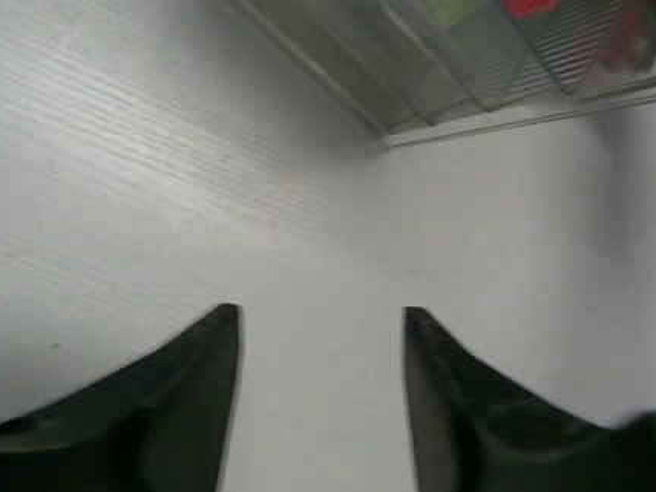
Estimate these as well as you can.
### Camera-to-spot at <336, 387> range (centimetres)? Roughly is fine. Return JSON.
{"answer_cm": 39}

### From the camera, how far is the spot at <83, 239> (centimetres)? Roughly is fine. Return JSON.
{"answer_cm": 32}

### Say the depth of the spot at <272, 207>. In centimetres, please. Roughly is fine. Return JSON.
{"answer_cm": 36}

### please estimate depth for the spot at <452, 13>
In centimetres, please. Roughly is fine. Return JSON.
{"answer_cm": 26}

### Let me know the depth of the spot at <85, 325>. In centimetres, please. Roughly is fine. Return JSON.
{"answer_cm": 33}

